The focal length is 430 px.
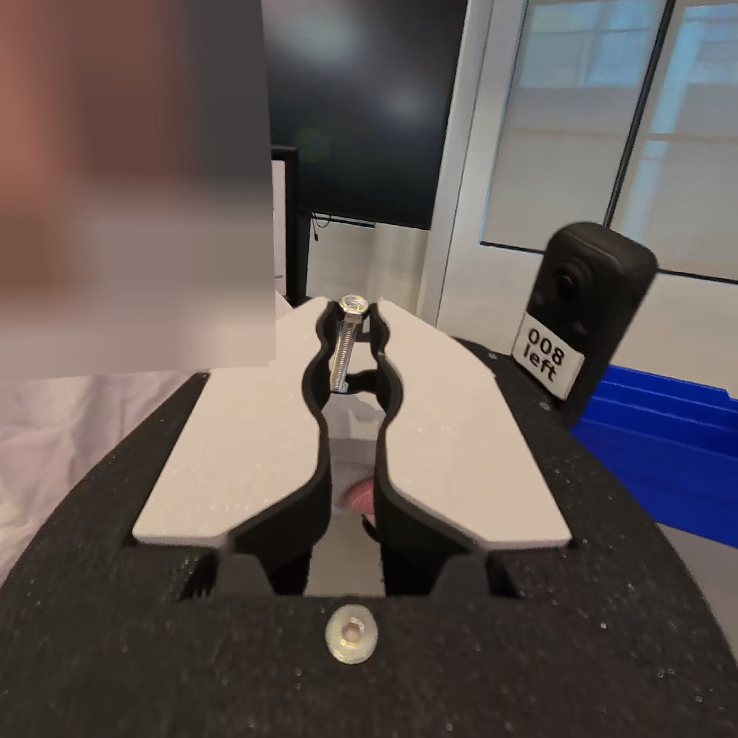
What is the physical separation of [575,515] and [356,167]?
1792 millimetres

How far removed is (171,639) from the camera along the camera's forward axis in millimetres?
50

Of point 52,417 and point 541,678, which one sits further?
point 52,417

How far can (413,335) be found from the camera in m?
0.109

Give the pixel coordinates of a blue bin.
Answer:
(706,450)

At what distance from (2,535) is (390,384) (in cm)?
31.3

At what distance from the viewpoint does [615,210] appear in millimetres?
2489

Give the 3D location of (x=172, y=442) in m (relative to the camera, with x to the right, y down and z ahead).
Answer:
(-0.036, 0.013, 0.077)

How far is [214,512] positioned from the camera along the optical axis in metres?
0.067

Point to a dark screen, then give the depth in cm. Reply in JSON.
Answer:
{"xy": [369, 75], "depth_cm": 151.6}

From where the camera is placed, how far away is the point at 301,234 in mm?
1915

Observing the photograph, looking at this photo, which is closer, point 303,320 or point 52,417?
point 303,320

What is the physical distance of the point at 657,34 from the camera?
7.088 feet

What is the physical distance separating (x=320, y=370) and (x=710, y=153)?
3.024 meters

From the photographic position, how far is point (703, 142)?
223.4cm

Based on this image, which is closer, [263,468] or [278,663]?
[278,663]

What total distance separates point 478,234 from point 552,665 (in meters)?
2.975

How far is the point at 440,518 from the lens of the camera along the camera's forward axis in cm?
6.8

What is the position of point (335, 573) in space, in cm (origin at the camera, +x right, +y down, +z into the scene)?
(-3.1, 17.2, 37.7)
